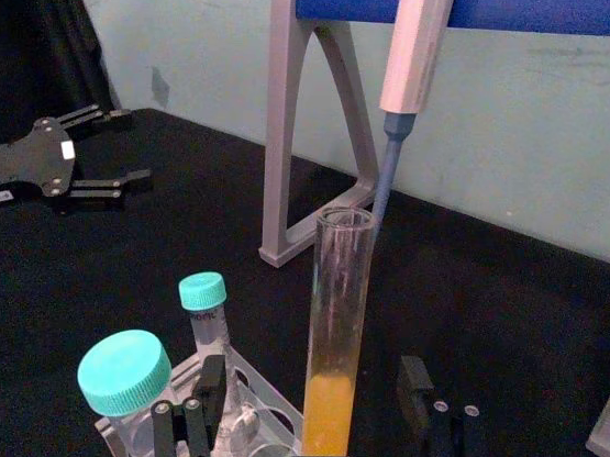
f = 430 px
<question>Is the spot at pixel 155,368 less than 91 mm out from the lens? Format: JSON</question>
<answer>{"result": false}</answer>
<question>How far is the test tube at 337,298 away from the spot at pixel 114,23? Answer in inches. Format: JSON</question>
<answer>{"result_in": 32.4}</answer>
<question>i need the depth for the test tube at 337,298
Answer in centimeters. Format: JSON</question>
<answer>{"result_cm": 13.9}</answer>
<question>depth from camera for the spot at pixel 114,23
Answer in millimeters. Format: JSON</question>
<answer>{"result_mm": 770}</answer>
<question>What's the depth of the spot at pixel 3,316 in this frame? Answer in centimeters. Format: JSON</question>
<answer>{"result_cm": 37.5}</answer>
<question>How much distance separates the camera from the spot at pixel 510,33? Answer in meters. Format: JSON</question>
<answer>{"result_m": 0.337}</answer>
